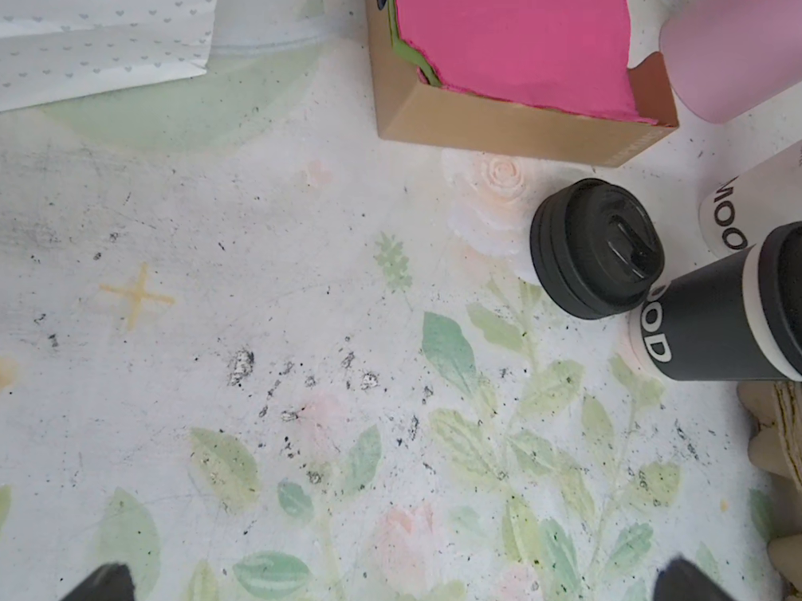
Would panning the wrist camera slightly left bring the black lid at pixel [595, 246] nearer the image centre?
no
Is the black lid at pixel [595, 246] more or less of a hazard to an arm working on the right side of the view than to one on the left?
more
